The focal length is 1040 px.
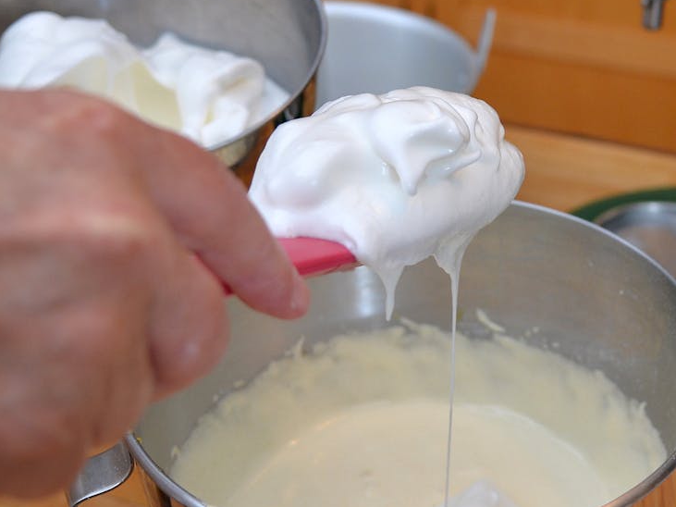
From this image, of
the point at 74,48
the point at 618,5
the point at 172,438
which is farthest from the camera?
the point at 618,5

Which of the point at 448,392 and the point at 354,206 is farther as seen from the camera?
the point at 448,392

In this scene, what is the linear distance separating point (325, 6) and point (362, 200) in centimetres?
59

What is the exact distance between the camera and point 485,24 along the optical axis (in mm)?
888

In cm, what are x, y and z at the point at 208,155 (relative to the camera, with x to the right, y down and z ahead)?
(-5, -4, 41)

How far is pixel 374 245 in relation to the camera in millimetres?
525

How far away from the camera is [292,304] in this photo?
0.46 meters

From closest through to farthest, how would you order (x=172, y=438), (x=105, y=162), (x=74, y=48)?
(x=105, y=162), (x=172, y=438), (x=74, y=48)

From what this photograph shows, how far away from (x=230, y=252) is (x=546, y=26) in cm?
133

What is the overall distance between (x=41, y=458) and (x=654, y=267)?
0.39m

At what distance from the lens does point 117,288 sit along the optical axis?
1.20 feet

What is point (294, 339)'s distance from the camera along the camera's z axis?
78 cm

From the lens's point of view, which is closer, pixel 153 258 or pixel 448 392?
pixel 153 258

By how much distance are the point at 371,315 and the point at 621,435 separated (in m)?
0.21

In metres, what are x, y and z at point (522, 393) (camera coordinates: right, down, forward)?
(0.14, 0.11, 0.79)

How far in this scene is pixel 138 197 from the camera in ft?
1.22

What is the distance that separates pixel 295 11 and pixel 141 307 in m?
0.54

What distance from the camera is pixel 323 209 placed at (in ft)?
1.74

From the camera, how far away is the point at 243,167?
2.42ft

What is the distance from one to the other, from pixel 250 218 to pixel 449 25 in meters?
1.37

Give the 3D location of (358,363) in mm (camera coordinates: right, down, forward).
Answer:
(16, 84, 800)

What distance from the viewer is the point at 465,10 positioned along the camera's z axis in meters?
1.70

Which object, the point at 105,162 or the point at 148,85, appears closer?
the point at 105,162
